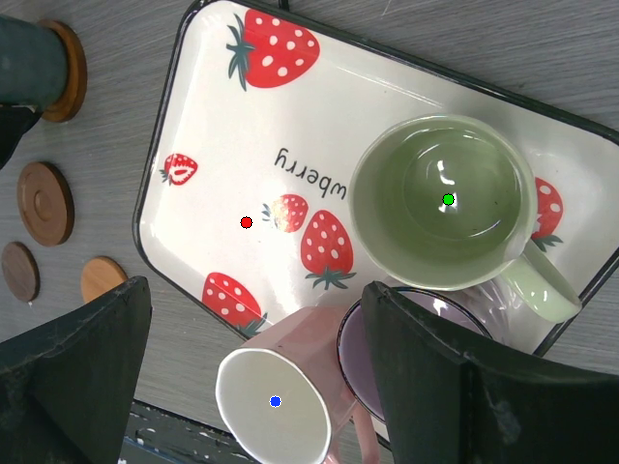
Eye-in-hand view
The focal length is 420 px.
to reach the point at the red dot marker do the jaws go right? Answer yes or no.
No.

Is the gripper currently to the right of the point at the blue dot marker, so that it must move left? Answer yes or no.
No.

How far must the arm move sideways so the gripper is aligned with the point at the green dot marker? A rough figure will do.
About 13 centimetres to the right.

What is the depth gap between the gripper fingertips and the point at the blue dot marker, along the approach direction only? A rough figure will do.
It's 1 centimetre.

